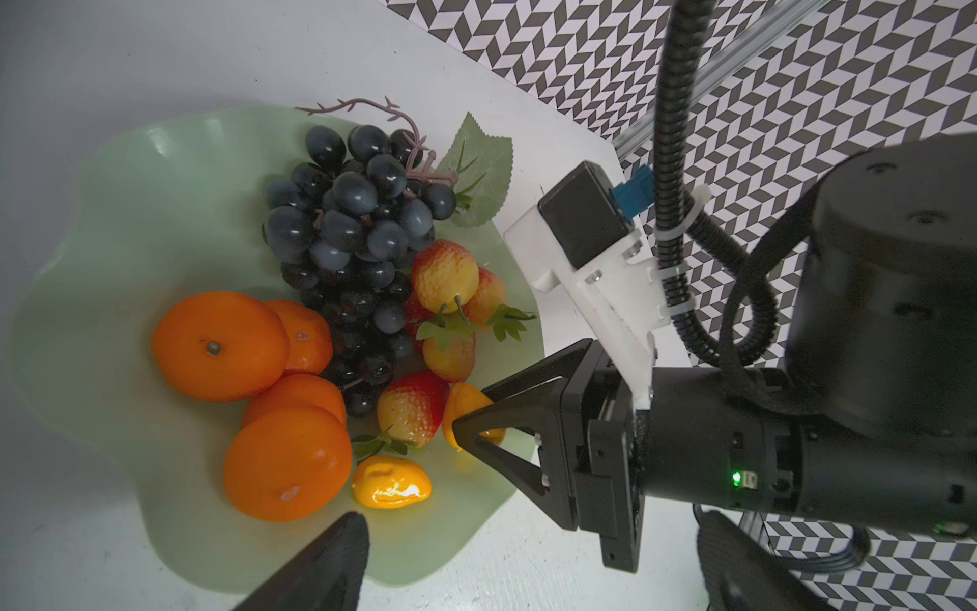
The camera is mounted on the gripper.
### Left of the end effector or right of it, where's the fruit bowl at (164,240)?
left

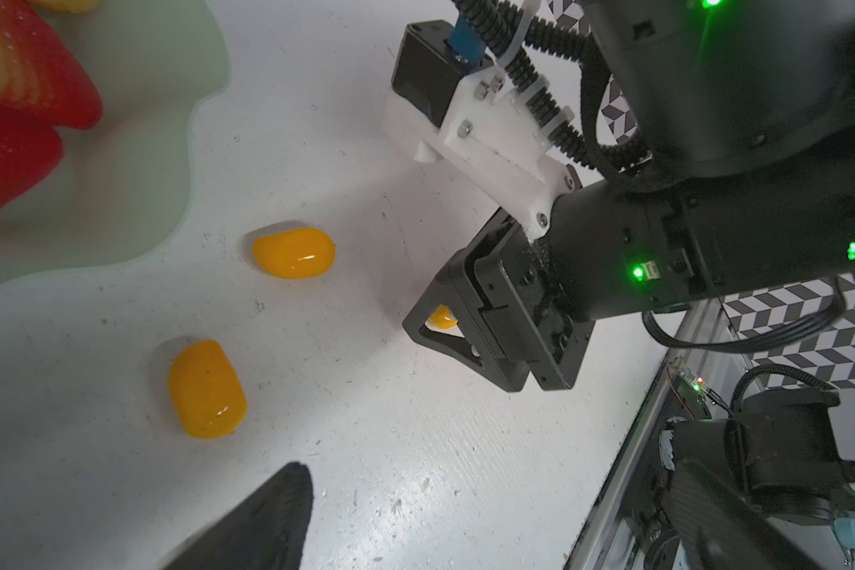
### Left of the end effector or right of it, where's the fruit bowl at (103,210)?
left

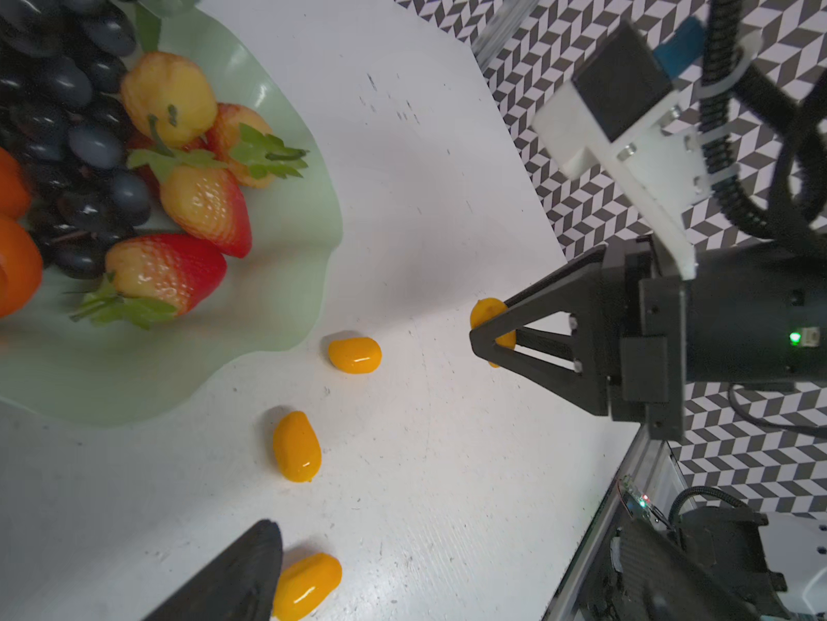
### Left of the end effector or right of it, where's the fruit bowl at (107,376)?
left

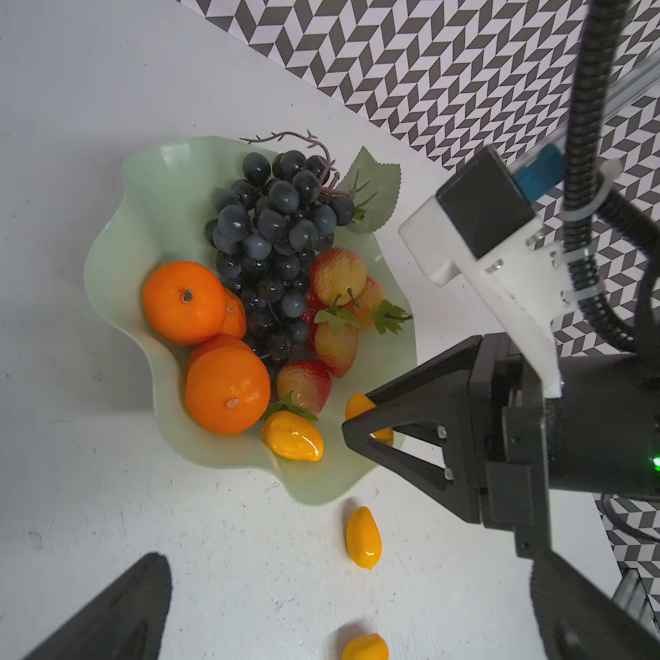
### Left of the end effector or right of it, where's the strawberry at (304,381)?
left

